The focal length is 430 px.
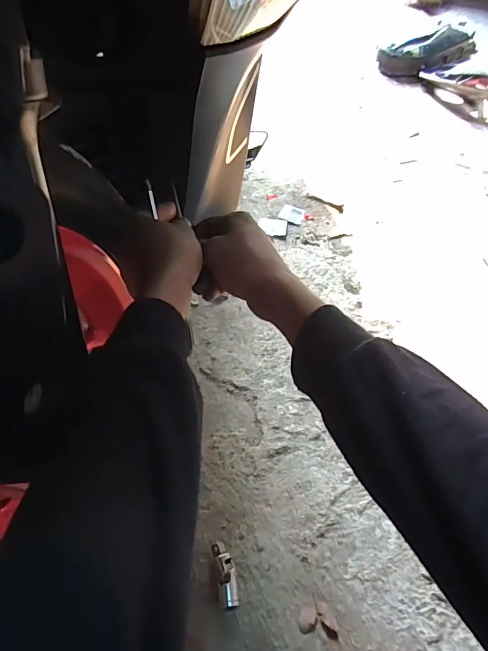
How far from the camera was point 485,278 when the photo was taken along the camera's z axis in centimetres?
83.9

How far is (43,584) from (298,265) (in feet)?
2.366

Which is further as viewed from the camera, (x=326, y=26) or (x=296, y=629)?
(x=326, y=26)

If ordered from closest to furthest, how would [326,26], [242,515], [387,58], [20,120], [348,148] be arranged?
1. [20,120]
2. [242,515]
3. [348,148]
4. [387,58]
5. [326,26]

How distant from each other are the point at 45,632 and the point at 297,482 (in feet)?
1.532

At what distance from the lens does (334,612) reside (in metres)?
0.513

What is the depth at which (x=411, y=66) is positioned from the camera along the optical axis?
1200mm

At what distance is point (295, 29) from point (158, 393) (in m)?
1.508

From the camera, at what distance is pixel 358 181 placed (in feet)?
3.211

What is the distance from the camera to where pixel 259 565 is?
0.537 m

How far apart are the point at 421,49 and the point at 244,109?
1033 millimetres

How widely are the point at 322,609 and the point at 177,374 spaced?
43.5 centimetres

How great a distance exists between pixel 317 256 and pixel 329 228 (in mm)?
84

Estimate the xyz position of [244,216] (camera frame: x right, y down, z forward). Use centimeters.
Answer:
(0.0, -9.7, 38.1)

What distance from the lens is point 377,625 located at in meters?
0.510

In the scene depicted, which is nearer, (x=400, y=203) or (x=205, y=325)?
(x=205, y=325)

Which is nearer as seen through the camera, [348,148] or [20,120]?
[20,120]

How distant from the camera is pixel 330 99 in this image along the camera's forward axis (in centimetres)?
119.9

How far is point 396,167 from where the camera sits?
100.8 centimetres

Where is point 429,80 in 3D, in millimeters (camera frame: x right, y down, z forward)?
(522, -688, 1205)

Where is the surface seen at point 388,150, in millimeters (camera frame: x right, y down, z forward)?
(352, -427, 1046)

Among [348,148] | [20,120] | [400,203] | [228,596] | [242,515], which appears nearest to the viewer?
[20,120]

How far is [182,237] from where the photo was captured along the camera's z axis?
13.20 inches
